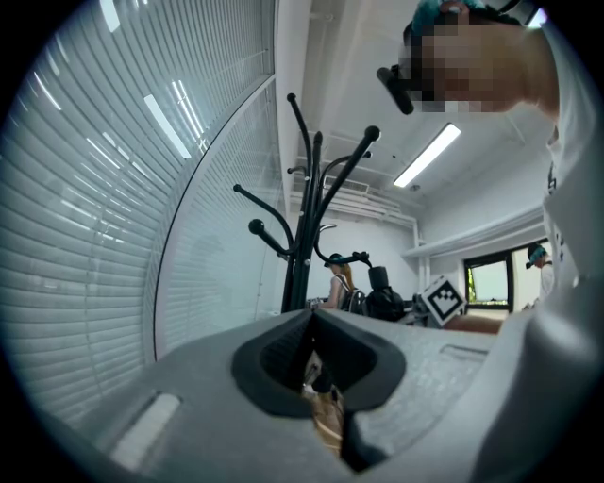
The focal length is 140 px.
**Question:** Calculate the distance from pixel (433, 261) to the coat rack at pixel (302, 236).
(a) 392 centimeters
(b) 561 centimeters
**Answer:** a

**Question:** How much further away from here is pixel (399, 166) than pixel (401, 148)?
(a) 37 centimeters
(b) 66 centimeters
**Answer:** a

**Question:** what depth is pixel (312, 190) at
(a) 221 centimeters
(b) 62 centimeters
(c) 33 centimeters
(d) 117 centimeters
**Answer:** c

**Question:** Distance of pixel (412, 189) relative to pixel (401, 148)?
(a) 81 centimeters
(b) 114 centimeters
(c) 58 centimeters
(d) 161 centimeters
**Answer:** a

